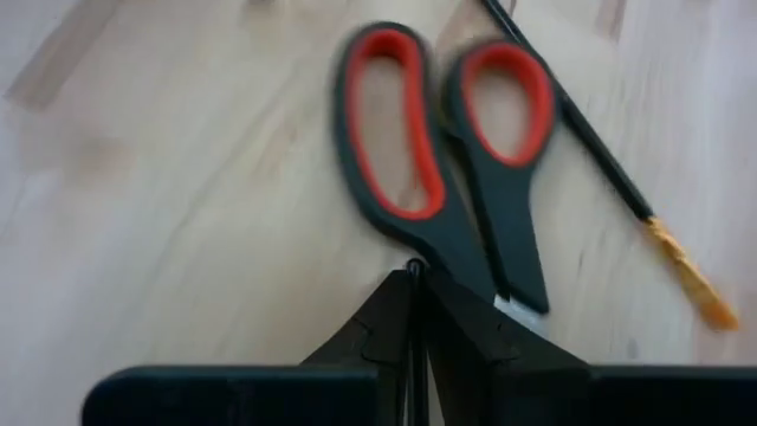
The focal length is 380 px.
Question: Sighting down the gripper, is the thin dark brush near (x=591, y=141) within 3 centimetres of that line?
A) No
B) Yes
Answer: A)

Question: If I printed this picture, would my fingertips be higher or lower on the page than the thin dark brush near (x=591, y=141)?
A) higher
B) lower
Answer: B)

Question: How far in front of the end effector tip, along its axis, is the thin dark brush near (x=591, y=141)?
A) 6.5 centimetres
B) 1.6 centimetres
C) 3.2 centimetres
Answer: C)

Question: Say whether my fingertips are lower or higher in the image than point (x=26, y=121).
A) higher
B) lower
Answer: B)

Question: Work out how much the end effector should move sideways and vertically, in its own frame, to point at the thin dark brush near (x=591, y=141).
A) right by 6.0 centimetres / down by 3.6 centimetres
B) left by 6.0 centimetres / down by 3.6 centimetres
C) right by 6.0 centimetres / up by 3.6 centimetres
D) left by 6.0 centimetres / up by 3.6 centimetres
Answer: C)

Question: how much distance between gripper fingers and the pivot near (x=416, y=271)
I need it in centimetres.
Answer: 0.5 centimetres.

